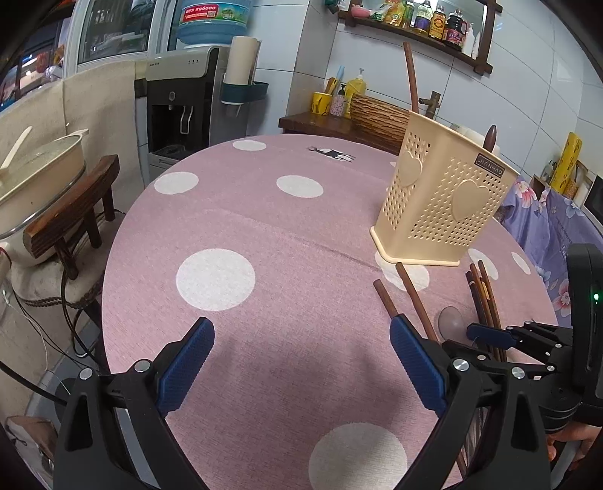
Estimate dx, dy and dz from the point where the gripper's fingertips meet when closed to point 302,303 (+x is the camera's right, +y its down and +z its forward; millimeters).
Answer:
(1, 6, 57)

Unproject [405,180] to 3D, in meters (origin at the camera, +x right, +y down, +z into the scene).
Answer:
(0.103, -0.072, 0.205)

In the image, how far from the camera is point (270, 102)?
0.75m

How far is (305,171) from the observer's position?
14.89 inches

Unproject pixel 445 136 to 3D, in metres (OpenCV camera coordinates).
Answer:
(0.116, -0.094, 0.143)

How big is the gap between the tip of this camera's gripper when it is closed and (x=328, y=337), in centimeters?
5.2

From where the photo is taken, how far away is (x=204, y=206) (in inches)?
10.23

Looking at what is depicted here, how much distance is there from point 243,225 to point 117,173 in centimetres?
32.4

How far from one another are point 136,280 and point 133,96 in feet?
2.77

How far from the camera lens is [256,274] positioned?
0.657 feet

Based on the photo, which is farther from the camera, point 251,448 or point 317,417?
point 317,417

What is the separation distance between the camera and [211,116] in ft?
2.00

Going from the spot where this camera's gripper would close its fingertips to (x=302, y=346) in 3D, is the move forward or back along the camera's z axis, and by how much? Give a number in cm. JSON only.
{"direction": "forward", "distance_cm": 2.8}

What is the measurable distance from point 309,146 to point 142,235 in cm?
41.3

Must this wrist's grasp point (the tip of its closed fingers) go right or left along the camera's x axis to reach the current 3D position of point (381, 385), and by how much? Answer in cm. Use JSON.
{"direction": "right", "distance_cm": 5.9}

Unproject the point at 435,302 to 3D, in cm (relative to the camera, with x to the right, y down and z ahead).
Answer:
(14.1, 5.2, 21.2)

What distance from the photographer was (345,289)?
0.21 meters

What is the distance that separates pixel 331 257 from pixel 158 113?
0.86 m

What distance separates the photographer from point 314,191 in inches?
13.00

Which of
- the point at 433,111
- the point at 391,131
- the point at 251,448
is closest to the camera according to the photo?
the point at 251,448

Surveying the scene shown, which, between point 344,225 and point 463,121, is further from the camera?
point 463,121

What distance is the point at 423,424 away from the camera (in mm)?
119

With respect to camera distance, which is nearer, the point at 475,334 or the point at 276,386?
the point at 276,386

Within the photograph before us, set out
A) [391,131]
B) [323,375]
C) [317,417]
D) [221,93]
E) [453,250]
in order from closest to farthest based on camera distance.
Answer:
1. [317,417]
2. [323,375]
3. [453,250]
4. [221,93]
5. [391,131]

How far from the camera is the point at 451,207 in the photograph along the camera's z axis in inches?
7.66

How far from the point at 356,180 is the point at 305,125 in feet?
1.48

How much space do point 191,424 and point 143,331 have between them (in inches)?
3.08
